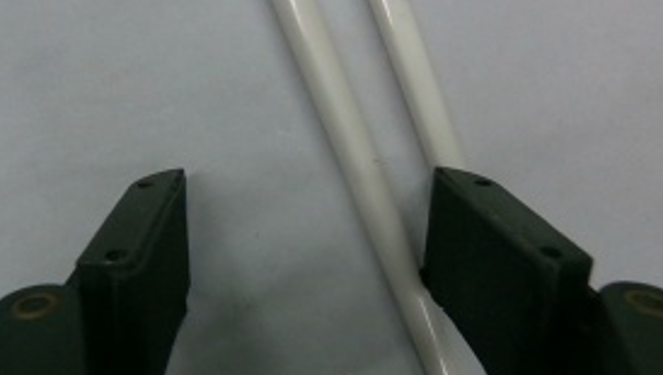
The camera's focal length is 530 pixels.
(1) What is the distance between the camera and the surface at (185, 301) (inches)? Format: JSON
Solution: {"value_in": 3.5}
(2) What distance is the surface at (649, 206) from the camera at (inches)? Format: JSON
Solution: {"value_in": 4.7}
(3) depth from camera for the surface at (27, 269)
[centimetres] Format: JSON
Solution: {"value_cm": 10.0}
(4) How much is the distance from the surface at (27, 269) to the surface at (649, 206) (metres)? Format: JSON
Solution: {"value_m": 0.130}
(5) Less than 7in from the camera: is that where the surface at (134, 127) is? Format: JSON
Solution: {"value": true}
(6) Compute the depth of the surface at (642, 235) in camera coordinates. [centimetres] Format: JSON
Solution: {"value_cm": 12.0}
